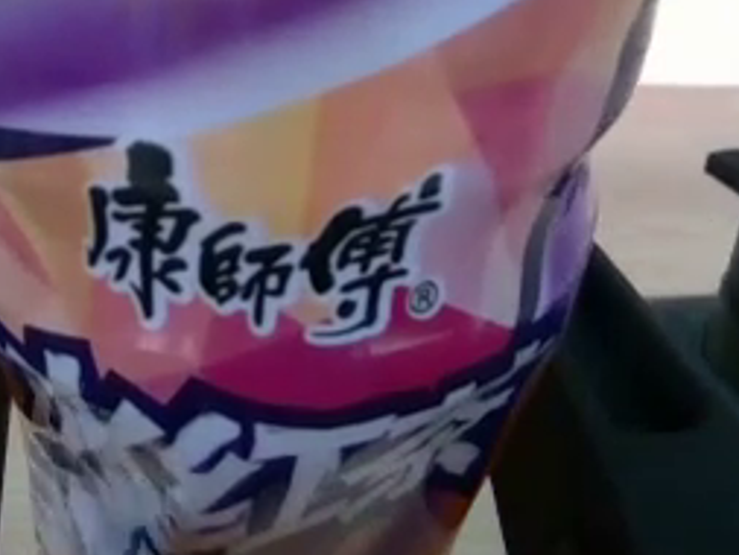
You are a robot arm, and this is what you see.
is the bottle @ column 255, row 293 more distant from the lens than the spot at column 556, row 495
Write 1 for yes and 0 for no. 0
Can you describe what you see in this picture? A close-up of a plastic drink bottle with a purple, orange and pink label bearing black Chinese characters that read 康師傅, with dark objects and a pale surface to its right.
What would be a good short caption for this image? Close-up of a colorful 康師傅 drink bottle
